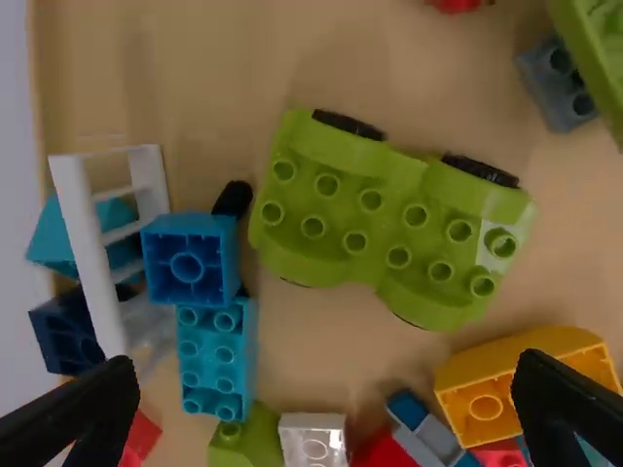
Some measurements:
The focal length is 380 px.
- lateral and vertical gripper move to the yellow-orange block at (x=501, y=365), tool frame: 7.4cm right and 4.2cm down.
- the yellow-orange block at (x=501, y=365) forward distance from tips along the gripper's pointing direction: 4.5cm.
